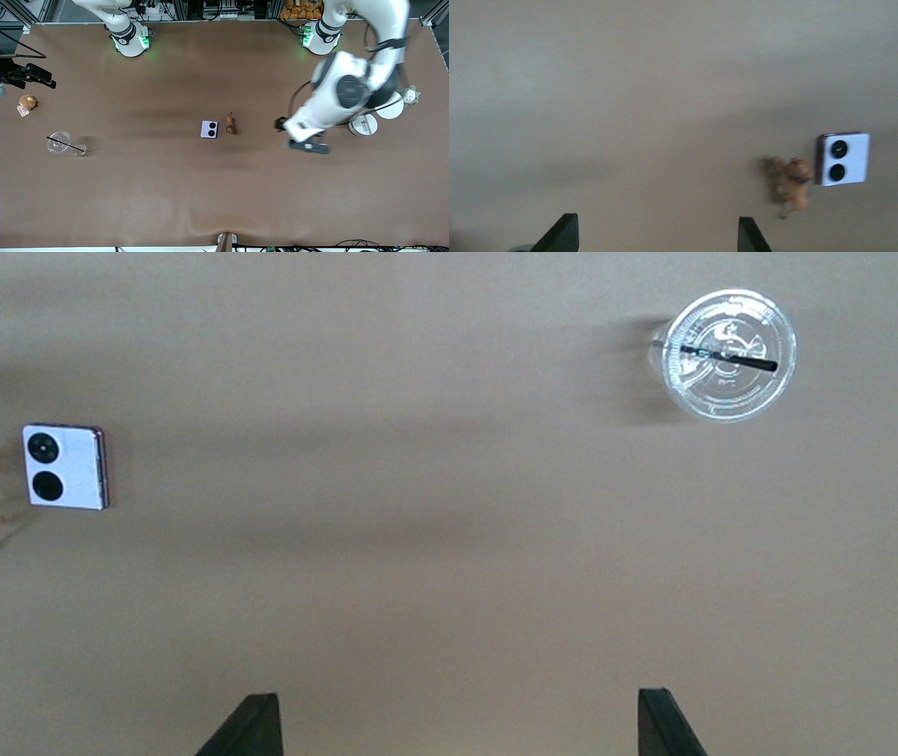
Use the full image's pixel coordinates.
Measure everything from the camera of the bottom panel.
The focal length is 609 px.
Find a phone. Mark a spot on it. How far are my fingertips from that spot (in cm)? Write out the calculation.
Where the fingertips would meet: pixel (460, 700), depth ~ 16.4 cm
Phone: pixel (66, 467), depth ~ 60.7 cm
Forward = object depth - fingertip depth = 60.7 - 16.4 = 44.3 cm
Right of the fingertips ~ -42.8 cm
Down from the fingertips ~ -7.3 cm
Straight-line distance = sqrt(forward**2 + right**2 + down**2) = sqrt(44.3**2 + (-42.8)**2 + (-7.3)**2) = 62.0 cm
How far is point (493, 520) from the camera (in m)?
0.626
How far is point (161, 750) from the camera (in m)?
0.705
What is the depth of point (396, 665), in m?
0.668
